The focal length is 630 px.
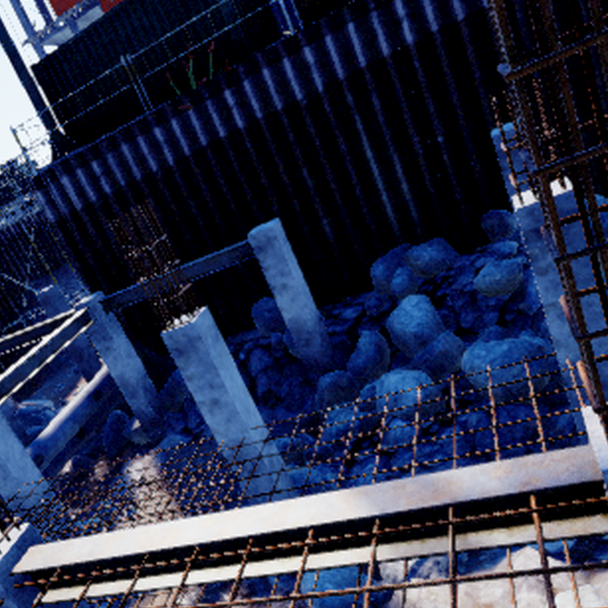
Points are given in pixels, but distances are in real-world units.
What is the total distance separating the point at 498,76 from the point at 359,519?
1254 centimetres

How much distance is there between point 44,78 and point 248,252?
863cm

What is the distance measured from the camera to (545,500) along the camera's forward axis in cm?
374

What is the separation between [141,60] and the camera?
55.0ft

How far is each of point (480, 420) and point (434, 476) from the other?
7.24 metres

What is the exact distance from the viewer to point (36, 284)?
109ft

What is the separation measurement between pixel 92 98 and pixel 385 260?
918cm

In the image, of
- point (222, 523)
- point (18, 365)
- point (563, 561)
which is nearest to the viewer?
point (222, 523)

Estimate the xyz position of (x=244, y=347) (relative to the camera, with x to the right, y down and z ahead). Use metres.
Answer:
(-1.60, 1.19, 16.41)

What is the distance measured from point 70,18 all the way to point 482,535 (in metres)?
60.0

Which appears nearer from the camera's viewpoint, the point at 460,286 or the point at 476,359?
the point at 476,359

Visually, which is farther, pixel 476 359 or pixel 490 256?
pixel 490 256

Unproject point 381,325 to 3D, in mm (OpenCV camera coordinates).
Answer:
(1684, 583, 14946)

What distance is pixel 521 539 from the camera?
12.2 ft

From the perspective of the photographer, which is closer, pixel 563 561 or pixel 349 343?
pixel 563 561

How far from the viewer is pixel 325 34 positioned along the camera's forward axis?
14539mm

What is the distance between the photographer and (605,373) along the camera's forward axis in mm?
8386

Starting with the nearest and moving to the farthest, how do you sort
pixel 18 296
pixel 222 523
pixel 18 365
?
1. pixel 222 523
2. pixel 18 365
3. pixel 18 296

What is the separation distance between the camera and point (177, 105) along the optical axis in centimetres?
1574

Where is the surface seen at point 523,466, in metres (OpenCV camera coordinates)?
(1.25, 0.96, 3.77)

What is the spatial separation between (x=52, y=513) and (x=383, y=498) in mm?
9971

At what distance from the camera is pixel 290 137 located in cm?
1544

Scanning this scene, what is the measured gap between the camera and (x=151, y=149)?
637 inches
